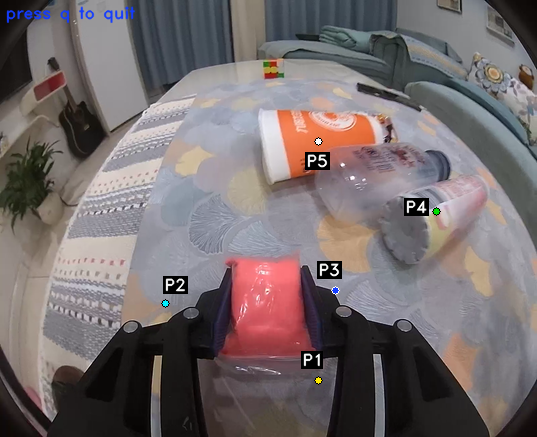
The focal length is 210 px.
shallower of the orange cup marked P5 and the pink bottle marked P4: The pink bottle
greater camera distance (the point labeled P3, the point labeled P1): The point labeled P3
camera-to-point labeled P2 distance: 12 centimeters
